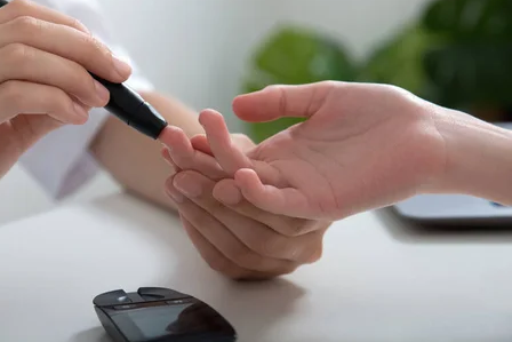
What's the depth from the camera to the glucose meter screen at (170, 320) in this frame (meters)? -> It's roughly 0.489 meters from the lens.
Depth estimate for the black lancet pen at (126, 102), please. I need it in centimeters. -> Estimated at 55.1 centimeters.
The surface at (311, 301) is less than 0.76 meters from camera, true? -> yes
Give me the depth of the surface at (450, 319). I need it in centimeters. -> The depth is 52.8 centimeters.
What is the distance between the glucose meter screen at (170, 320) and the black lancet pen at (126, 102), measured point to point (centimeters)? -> About 12.2 centimeters.
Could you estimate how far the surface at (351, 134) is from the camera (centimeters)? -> 55.8 centimeters.
